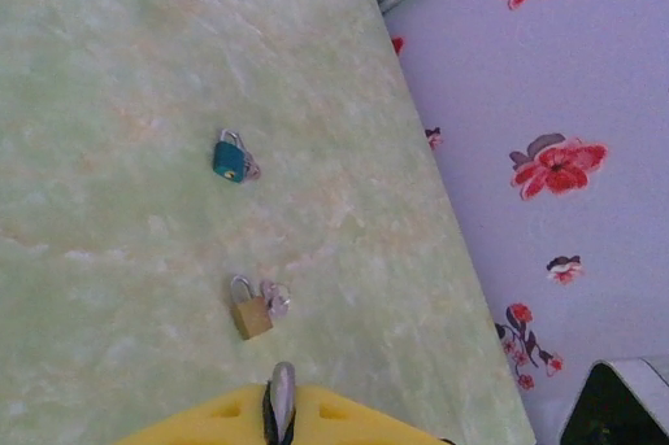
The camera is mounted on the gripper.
how big is the brass padlock at (251, 314) lengthwise
Use millimetres. Use a full sentence. From one end to the other, the brass padlock at (251, 314) is roughly 43 mm.
The teal padlock at (230, 153) is how far from the camera, in millimetres? Use a full sentence. The distance from the camera to the teal padlock at (230, 153) comes out to 385 mm.
